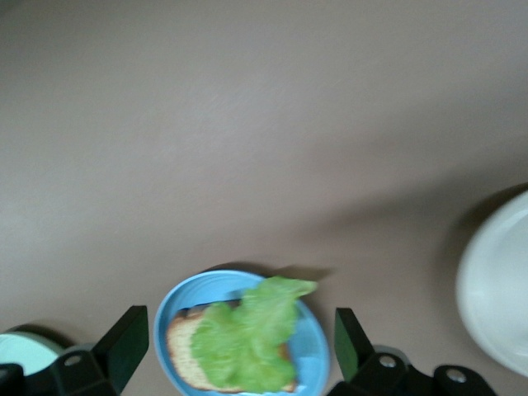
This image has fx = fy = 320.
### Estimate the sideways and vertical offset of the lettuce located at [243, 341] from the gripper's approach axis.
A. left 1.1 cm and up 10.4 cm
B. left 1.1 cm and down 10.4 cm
B.

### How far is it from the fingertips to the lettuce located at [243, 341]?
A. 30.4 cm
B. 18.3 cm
B.

